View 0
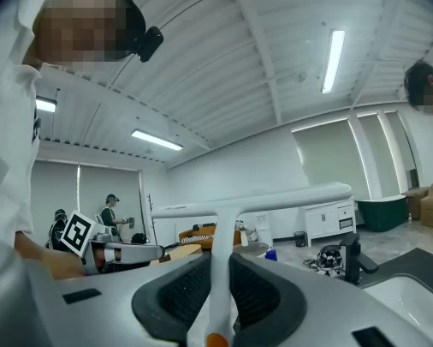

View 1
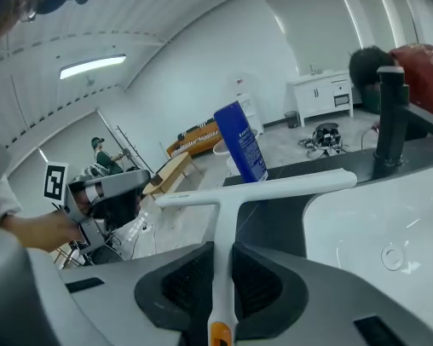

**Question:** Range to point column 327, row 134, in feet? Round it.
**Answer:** 4 ft

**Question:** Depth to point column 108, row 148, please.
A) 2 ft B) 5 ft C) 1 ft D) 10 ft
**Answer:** D

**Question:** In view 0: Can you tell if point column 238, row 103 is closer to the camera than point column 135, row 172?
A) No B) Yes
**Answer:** B

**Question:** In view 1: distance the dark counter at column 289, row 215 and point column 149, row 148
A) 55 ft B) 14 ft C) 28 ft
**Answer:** B

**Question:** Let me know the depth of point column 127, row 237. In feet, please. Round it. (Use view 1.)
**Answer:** 6 ft

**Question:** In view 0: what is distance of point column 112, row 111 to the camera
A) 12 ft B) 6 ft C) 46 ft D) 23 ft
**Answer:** B

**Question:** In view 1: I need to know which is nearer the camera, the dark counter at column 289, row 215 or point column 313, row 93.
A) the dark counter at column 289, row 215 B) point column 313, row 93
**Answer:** A

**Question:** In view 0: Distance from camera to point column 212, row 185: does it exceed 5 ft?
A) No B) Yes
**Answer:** B

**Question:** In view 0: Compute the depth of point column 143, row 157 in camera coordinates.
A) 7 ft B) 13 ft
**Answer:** B

